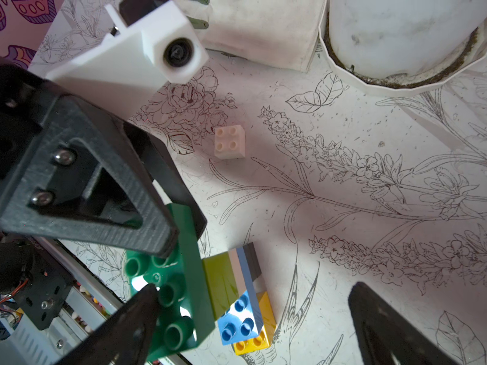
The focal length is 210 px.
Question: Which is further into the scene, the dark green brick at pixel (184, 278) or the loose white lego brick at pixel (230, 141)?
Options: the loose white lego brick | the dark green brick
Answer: the loose white lego brick

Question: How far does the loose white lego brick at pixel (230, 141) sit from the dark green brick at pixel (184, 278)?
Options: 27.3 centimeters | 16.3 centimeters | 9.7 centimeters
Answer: 16.3 centimeters

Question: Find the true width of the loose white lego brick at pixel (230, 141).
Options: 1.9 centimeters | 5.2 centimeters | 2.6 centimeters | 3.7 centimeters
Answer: 3.7 centimeters

